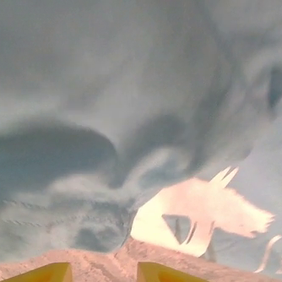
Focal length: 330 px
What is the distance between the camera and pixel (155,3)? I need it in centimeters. about 11.2 centimeters
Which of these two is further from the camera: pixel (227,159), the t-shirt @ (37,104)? pixel (227,159)
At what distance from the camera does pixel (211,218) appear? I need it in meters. about 0.199 meters
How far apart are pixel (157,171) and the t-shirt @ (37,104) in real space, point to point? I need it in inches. about 2.5 inches
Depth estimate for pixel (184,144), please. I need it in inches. about 6.0 inches
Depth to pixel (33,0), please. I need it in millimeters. about 99 millimeters
